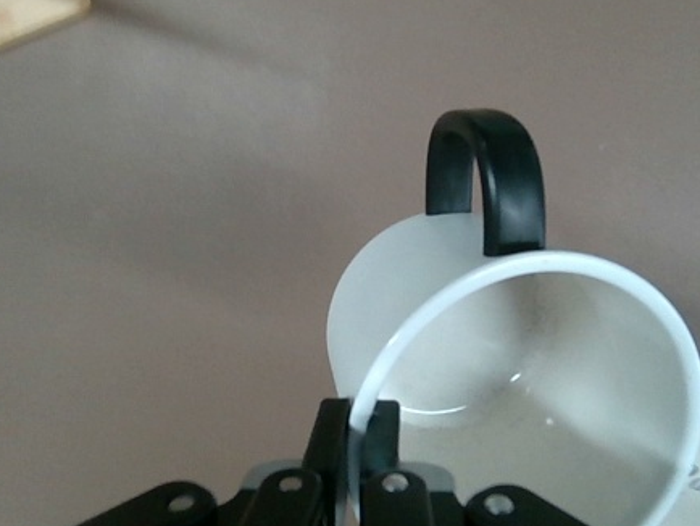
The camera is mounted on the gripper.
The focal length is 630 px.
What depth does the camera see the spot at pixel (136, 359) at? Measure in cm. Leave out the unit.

50.1

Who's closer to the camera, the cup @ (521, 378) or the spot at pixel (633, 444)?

spot at pixel (633, 444)

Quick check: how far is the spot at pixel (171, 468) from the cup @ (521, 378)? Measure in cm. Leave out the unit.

36.7

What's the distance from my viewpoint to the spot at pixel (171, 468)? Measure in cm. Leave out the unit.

50.9

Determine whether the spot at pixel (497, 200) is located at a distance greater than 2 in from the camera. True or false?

True.

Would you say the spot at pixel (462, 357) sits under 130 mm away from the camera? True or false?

False.

